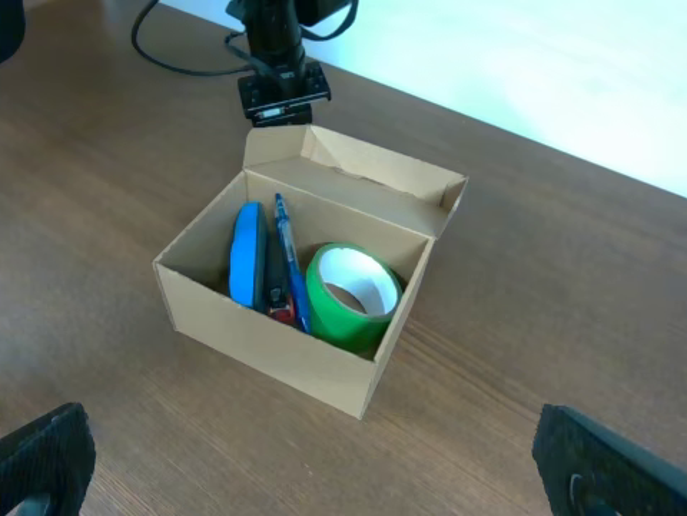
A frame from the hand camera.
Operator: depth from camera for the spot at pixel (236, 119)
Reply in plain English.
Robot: The spot at pixel (236, 119) lies at roughly 0.670 m from the camera.
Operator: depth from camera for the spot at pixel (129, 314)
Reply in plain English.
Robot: The spot at pixel (129, 314) lies at roughly 0.440 m from the camera.
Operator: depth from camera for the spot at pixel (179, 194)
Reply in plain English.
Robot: The spot at pixel (179, 194) lies at roughly 0.557 m from the camera.
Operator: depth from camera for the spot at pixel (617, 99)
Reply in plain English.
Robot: The spot at pixel (617, 99) lies at roughly 0.606 m from the camera.
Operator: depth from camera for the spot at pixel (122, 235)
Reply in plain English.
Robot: The spot at pixel (122, 235) lies at roughly 0.506 m from the camera.
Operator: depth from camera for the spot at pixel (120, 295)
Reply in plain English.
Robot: The spot at pixel (120, 295) lies at roughly 0.454 m from the camera.
